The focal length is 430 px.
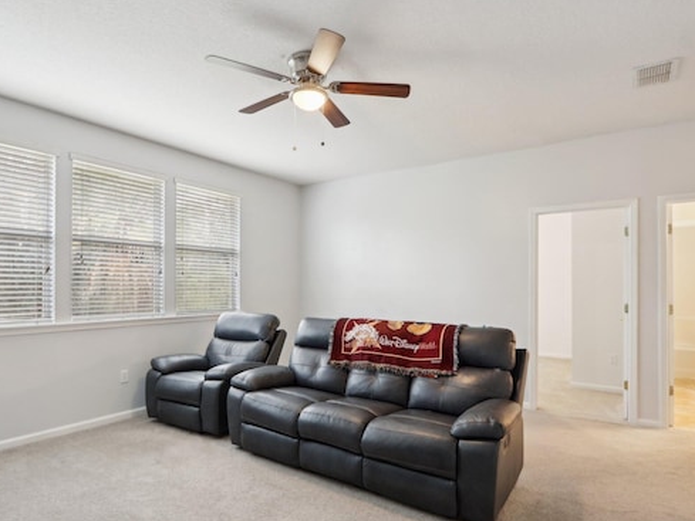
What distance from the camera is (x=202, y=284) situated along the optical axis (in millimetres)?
4872

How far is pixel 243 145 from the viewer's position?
4458mm

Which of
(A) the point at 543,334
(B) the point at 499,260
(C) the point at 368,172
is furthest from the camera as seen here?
(A) the point at 543,334

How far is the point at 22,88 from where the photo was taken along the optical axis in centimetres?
323

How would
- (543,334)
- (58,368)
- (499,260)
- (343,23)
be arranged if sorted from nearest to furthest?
(343,23) < (58,368) < (499,260) < (543,334)

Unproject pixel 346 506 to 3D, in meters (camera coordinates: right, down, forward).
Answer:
(-0.01, 1.41, 2.42)

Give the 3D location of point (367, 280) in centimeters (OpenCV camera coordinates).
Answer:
(26, 27, 558)

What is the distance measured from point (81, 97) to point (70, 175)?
74cm

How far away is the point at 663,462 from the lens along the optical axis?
299 cm

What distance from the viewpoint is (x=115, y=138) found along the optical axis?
4.10 m

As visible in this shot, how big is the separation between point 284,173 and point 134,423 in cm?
330

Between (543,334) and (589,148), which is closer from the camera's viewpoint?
(589,148)

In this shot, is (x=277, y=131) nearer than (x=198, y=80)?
No

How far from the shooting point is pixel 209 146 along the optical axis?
4.52m

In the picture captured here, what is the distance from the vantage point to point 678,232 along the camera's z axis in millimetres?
5414

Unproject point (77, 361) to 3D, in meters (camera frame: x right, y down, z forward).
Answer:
(-2.32, 0.87, 3.73)

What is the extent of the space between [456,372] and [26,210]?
3.54 metres

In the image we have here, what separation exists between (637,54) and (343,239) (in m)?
3.80

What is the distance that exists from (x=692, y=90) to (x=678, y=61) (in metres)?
0.56

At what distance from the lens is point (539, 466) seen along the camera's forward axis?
295 cm

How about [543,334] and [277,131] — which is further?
[543,334]

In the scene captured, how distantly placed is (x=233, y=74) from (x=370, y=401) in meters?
2.43

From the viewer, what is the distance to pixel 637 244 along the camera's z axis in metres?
3.86
